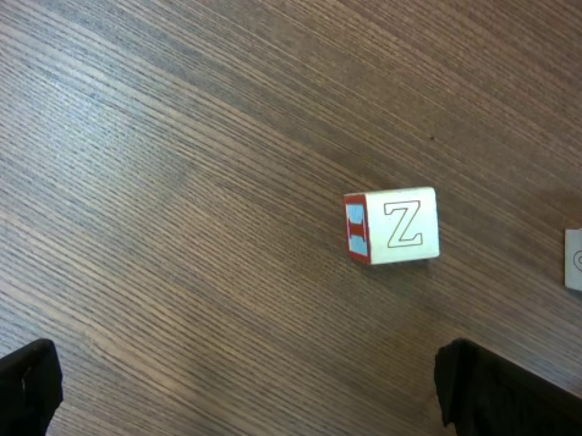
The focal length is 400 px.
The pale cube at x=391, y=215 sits 95 millimetres from the gripper's fingertips.
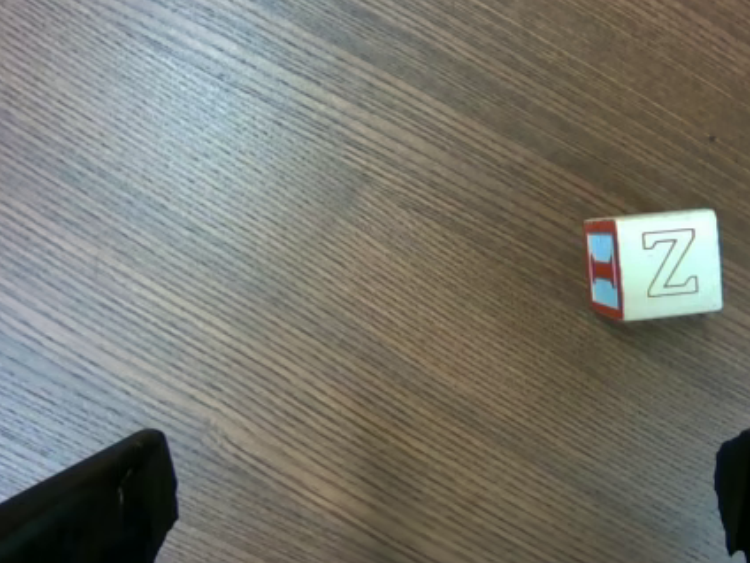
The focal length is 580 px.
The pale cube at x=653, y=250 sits 96 millimetres from the gripper's fingertips.
